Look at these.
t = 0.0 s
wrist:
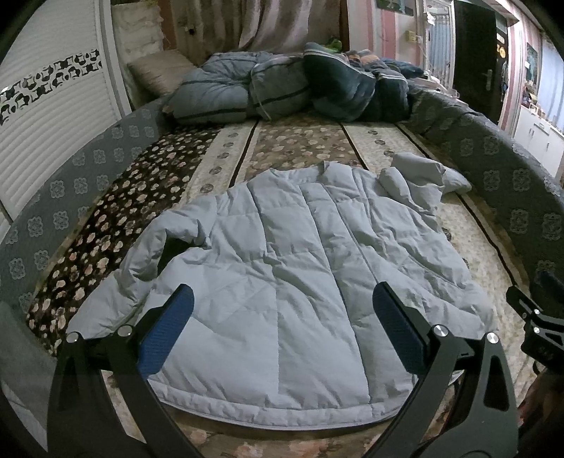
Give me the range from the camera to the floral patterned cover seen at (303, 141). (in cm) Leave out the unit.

81.8

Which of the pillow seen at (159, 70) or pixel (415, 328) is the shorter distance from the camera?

pixel (415, 328)

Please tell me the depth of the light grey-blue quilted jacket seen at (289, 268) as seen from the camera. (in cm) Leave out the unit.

35.1

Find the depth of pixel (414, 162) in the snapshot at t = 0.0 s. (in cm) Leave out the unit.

50.6

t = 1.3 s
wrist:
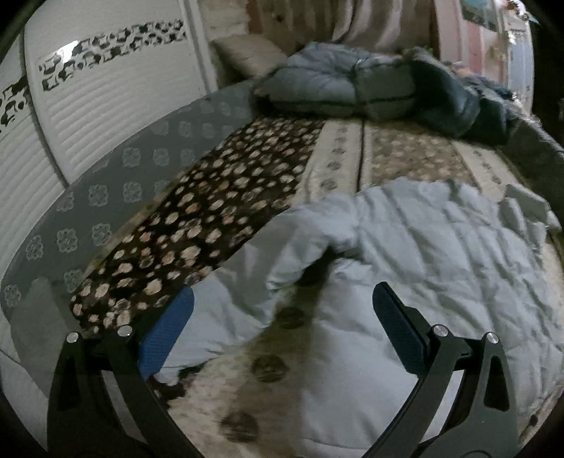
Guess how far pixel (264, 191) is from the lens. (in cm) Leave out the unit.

60.4

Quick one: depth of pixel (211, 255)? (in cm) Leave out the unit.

45.7

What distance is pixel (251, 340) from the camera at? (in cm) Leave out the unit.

28.1

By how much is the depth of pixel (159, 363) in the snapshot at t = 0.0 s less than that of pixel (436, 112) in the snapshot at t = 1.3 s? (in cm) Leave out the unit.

63.9

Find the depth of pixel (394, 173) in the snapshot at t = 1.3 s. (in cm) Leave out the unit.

56.6

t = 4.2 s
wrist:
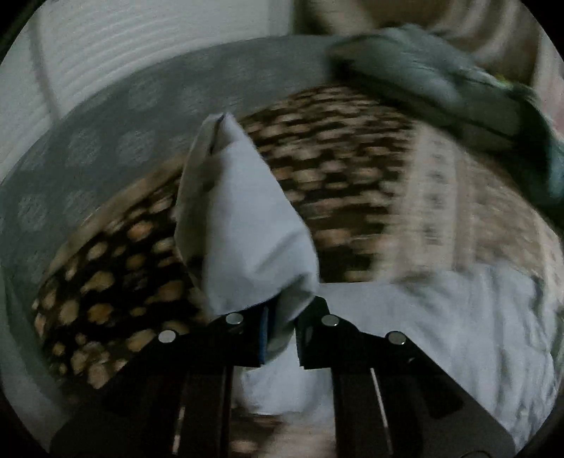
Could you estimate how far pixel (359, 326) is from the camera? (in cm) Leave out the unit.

24.7

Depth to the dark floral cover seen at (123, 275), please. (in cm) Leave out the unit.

27.6

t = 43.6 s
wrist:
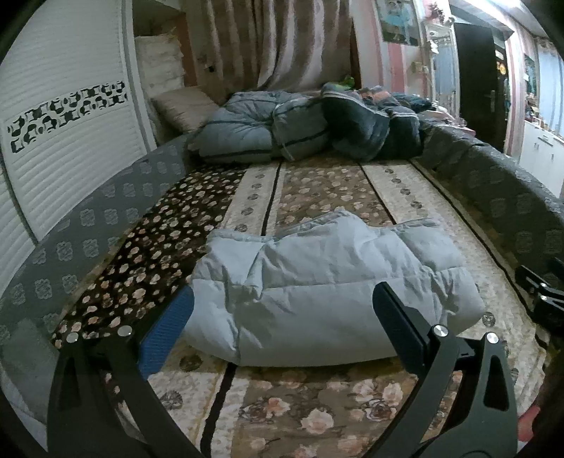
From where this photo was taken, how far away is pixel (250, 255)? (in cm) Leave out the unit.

40.3

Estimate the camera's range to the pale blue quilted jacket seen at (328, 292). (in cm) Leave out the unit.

29.8

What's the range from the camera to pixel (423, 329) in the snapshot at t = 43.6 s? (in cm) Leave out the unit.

6.8

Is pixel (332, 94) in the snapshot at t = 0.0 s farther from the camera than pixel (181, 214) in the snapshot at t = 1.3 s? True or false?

True.

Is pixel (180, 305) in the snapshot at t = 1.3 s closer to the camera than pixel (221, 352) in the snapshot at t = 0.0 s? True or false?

True.

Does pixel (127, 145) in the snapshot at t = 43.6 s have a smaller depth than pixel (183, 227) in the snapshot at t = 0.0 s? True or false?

False.

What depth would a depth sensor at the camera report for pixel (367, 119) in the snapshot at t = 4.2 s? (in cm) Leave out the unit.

57.6

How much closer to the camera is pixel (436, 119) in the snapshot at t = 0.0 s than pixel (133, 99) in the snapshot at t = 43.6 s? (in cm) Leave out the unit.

33.5

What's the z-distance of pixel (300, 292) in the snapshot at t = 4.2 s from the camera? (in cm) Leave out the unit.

9.3

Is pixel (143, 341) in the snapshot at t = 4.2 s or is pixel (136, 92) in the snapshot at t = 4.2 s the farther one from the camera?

pixel (136, 92) in the snapshot at t = 4.2 s

